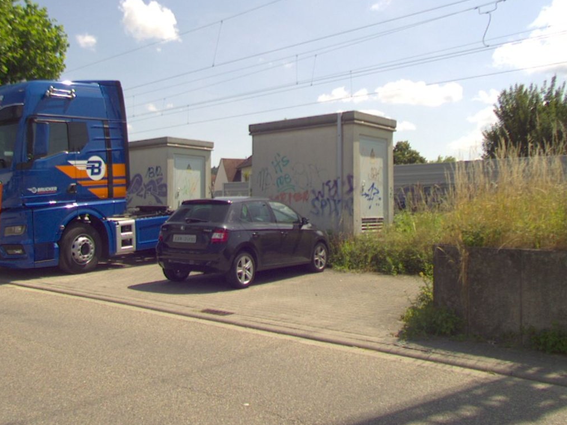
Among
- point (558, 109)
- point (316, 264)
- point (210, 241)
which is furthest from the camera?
point (558, 109)

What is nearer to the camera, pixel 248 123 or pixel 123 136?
pixel 123 136

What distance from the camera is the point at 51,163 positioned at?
33.5 ft

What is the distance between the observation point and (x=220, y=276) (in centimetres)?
915

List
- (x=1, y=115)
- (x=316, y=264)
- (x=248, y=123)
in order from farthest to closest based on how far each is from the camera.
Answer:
(x=248, y=123) → (x=316, y=264) → (x=1, y=115)

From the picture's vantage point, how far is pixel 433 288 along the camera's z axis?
9030mm

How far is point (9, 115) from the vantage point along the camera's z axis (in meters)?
9.85

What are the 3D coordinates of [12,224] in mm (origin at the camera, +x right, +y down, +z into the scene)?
(-4916, 221, 9824)

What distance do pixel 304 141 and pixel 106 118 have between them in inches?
179

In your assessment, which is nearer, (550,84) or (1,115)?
(1,115)

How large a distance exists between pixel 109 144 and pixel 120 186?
88 cm

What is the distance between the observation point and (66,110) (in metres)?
10.5

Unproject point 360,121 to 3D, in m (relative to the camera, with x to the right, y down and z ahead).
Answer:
(1.65, -1.95, 12.44)

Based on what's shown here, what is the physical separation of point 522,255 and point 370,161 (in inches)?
299

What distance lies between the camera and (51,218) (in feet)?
33.4

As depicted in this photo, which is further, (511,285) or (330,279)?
(330,279)

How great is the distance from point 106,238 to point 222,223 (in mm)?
3746

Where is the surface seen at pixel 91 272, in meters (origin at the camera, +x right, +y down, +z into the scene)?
(-3.82, 1.15, 10.93)

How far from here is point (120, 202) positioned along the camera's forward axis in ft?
38.0

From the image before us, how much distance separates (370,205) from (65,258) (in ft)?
22.0

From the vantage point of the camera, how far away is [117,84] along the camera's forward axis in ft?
37.9

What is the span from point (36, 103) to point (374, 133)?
731cm

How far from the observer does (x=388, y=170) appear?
13568mm
